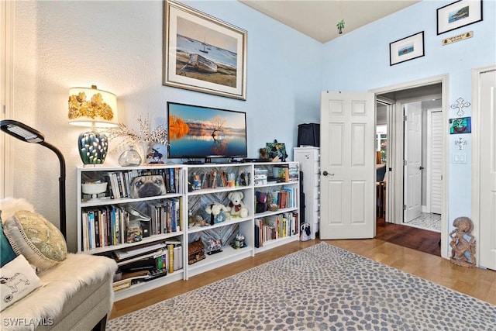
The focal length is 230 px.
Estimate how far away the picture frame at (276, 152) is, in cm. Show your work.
Edge pixels: (265, 148), (286, 148)
True size ≈ 28.8 cm
Size in the image = 286 - 265 = 21 px
Distance from the camera = focal length · true size / size in the image = 230 · 28.8 / 21 = 315.4 cm
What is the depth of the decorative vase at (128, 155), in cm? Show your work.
Edge pixels: (118, 158), (141, 159)
True size ≈ 20.0 cm
Size in the image = √((141 - 118)² + (159 - 158)²) = 23 px
Distance from the camera = focal length · true size / size in the image = 230 · 20.0 / 23 = 200.0 cm
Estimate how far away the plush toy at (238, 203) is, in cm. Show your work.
Edge pixels: (237, 191), (237, 217)
True size ≈ 30.7 cm
Size in the image = 217 - 191 = 26 px
Distance from the camera = focal length · true size / size in the image = 230 · 30.7 / 26 = 271.6 cm
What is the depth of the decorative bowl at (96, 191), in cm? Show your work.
Edge pixels: (81, 189), (107, 187)
True size ≈ 19.6 cm
Size in the image = √((107 - 81)² + (189 - 187)²) = 26 px
Distance from the camera = focal length · true size / size in the image = 230 · 19.6 / 26 = 173.4 cm
